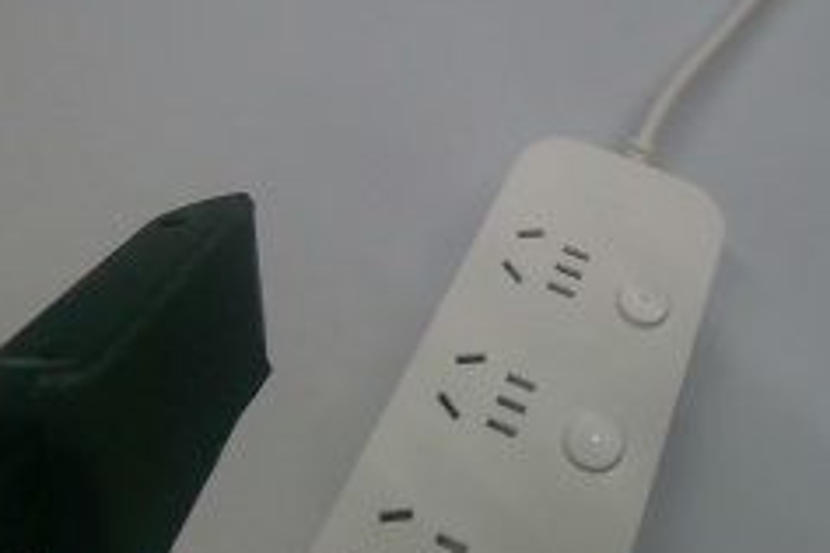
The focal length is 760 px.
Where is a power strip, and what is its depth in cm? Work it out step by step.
Pixel: (488, 505)
Opposite edges: (417, 354), (654, 476)
Apparent size = sqrt((654 - 417)^2 + (476 - 354)^2) = 267 px
Real size: about 6.5 cm
Depth = focal length * real size / apparent size = 760 * 6.5 / 267 = 18.5 cm
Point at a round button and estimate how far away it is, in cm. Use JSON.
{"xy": [593, 432], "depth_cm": 18.7}
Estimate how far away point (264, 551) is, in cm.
19.6
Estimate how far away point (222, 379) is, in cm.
8.5
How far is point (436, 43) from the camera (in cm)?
30.3
